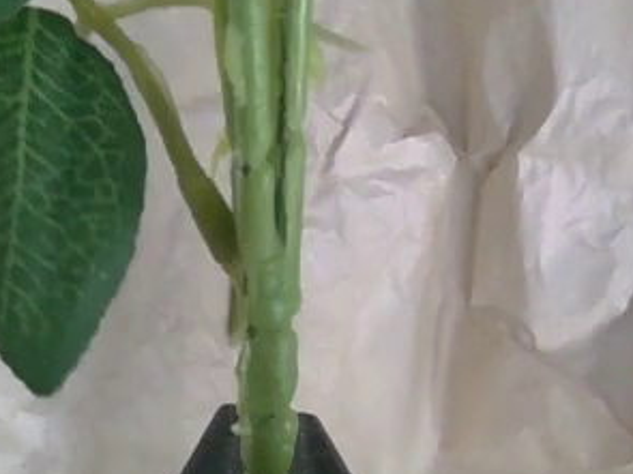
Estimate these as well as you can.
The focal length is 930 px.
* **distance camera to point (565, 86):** 30.7 centimetres
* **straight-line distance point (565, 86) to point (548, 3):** 2.7 centimetres
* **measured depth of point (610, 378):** 34.1 centimetres
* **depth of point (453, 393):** 36.3 centimetres
